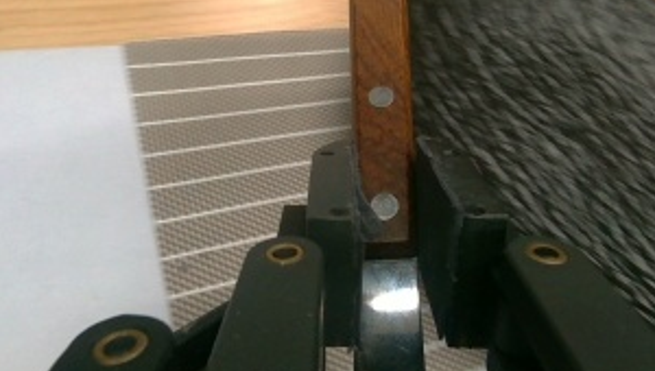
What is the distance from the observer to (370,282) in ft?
0.299

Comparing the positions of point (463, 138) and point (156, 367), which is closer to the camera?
point (156, 367)

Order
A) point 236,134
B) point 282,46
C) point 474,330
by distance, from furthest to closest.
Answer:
point 282,46 > point 236,134 > point 474,330

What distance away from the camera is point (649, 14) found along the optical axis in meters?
0.237

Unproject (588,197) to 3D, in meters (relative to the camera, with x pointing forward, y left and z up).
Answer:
(0.197, -0.110, -0.005)

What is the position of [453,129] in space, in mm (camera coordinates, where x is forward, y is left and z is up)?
(190, -51, 23)

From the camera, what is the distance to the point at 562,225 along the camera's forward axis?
0.614 ft

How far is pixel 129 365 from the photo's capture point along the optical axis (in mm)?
55

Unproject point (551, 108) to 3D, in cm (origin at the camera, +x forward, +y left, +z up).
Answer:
(21.1, -10.1, 3.5)

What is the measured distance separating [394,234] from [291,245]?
2.7 centimetres

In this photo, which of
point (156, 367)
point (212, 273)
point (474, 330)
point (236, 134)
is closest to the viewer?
point (156, 367)

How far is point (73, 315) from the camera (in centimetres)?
14.3

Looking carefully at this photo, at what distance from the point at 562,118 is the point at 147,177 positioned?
176 millimetres

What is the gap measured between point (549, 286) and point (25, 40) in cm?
21.9

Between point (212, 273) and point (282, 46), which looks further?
point (282, 46)

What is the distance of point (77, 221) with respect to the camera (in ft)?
0.504

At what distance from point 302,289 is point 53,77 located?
0.152 m

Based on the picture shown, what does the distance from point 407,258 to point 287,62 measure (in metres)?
0.128

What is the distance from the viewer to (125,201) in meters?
0.159

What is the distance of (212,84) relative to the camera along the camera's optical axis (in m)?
0.185

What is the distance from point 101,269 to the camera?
0.150m

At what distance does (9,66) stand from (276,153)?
0.326ft
